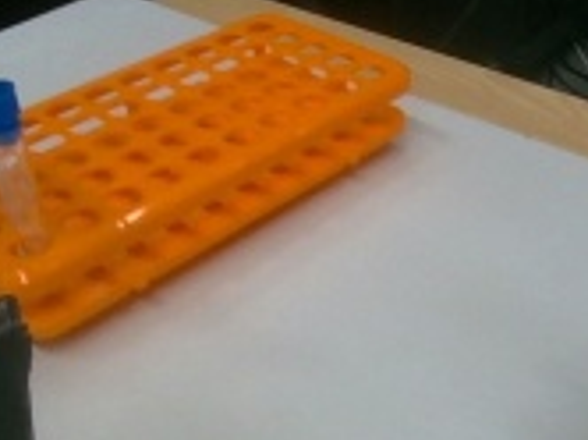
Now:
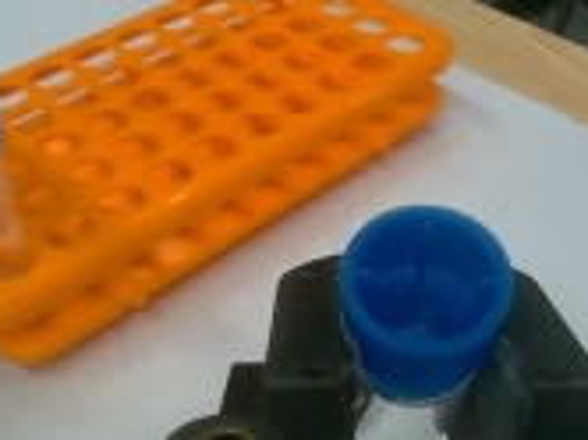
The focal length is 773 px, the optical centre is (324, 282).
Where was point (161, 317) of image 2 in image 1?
[160, 304]
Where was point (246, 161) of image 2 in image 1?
[228, 166]
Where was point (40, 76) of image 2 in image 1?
[55, 111]
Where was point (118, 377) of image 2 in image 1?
[122, 352]
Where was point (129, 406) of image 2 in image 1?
[132, 373]
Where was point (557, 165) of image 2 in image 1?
[509, 171]
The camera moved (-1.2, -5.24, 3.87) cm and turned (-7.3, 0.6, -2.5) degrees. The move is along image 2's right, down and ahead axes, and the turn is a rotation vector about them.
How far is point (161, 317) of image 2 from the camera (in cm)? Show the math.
Same point in image 1: (160, 304)
Lens distortion: small
Corrected for the turn = (160, 304) rotated by (7.3, -0.6, 2.5) degrees = (152, 198)
Parallax in y = 198 − 317 = -119 px
Pixels from centre = 198 − 282 = -84 px
Depth = (focal length × move down − pixels from centre × move ahead) / parallax = (773 × (-5.24) − (-84) × 3.87) / (-119) = (-4050.52 − (-325.08)) / (-119) = -3725.44 / (-119) = 31.3 cm
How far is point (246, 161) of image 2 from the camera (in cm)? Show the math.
Same point in image 1: (228, 166)
Lens distortion: small
Corrected for the turn = (228, 166) rotated by (7.3, -0.6, 2.5) degrees = (224, 58)
Parallax in y = 58 − 161 = -103 px
Pixels from centre = 58 − 282 = -224 px
Depth = (focal length × move down − pixels from centre × move ahead) / parallax = (773 × (-5.24) − (-224) × 3.87) / (-103) = (-4050.52 − (-866.88)) / (-103) = -3183.64 / (-103) = 30.9 cm
